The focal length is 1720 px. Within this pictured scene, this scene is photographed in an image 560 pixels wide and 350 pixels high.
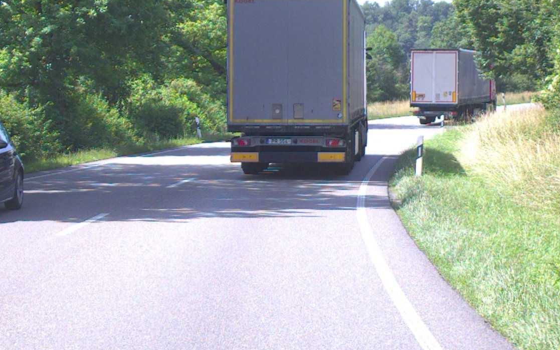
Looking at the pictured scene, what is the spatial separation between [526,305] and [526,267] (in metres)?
2.28

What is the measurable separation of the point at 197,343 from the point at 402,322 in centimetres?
188

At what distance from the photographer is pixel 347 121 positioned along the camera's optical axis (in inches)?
1363

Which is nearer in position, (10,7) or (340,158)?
(340,158)

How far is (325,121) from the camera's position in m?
34.6

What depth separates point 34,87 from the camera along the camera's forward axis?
2261 inches

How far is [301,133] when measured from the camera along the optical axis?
126 feet

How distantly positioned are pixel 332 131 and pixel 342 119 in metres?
0.30

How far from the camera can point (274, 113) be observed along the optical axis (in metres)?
34.7

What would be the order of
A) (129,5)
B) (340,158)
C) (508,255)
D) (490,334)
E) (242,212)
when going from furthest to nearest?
(129,5), (340,158), (242,212), (508,255), (490,334)

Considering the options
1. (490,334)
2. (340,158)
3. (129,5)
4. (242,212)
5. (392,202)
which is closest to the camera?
(490,334)

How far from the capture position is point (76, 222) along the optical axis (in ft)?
74.0

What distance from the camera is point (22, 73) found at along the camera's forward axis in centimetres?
5024

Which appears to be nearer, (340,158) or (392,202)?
(392,202)

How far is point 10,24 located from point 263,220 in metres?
30.5

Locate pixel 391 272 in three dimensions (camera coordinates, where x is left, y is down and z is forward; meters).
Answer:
(-1.04, 0.90, 16.19)

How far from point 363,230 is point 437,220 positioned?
3.81 ft

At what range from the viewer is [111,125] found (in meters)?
59.3

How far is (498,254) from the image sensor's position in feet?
52.9

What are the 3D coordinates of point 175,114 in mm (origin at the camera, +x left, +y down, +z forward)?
(4248, -2454, 69881)

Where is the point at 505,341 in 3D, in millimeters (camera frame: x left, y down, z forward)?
(-1506, 1103, 11542)

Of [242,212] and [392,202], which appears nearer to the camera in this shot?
[242,212]

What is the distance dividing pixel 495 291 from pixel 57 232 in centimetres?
783
